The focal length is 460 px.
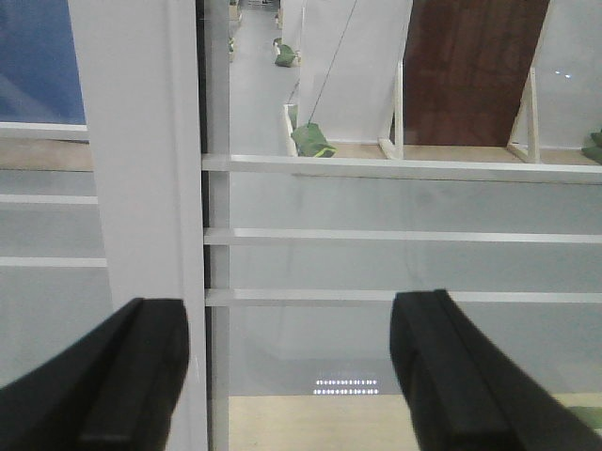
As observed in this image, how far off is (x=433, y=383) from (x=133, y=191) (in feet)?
0.982

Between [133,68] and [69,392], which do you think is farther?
[133,68]

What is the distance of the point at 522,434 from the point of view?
0.068 m

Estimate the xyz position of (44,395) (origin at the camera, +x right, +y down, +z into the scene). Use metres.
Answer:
(-0.039, 0.029, 0.074)

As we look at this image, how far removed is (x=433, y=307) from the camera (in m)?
0.102

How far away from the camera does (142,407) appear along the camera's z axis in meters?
0.079

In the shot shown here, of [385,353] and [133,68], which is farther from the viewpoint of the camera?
[385,353]

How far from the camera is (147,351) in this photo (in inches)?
3.62

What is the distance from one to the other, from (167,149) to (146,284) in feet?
0.398

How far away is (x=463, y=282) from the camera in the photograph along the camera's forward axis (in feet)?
1.366

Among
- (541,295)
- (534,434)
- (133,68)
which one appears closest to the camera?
(534,434)

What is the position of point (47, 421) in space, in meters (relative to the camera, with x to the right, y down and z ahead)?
(-0.035, 0.031, 0.068)

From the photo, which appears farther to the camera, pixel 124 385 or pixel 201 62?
pixel 201 62

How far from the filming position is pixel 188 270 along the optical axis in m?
0.381

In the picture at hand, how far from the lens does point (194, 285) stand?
1.276 feet

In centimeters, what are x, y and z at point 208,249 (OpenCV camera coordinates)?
(-6.9, 3.5, 38.4)

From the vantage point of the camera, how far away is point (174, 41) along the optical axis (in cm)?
30.4

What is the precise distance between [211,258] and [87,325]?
17.0 centimetres

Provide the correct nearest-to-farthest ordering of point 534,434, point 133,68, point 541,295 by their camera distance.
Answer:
point 534,434 → point 133,68 → point 541,295

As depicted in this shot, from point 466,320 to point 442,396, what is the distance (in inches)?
1.10

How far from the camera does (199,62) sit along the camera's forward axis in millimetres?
325

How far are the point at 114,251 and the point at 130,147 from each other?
89 millimetres
